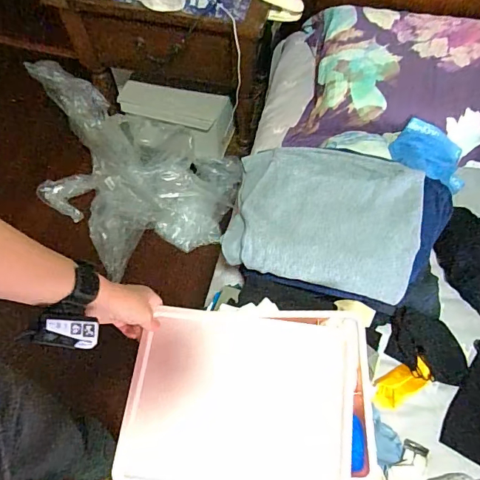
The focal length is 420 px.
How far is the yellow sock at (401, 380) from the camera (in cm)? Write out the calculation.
Edges: (373, 402), (427, 366)
Physical size ≈ 12.1 cm
Apparent size = √((427 − 373)² + (402 − 366)²) = 65 px
Depth = focal length × physical size / apparent size = 420 × 12.1 / 65 = 78.2 cm
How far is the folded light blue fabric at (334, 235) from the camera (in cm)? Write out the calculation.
Edges: (237, 194), (421, 240)
Physical size ≈ 33.2 cm
Apparent size = √((421 − 237)² + (240 − 194)²) = 190 px
Depth = focal length × physical size / apparent size = 420 × 33.2 / 190 = 73.4 cm
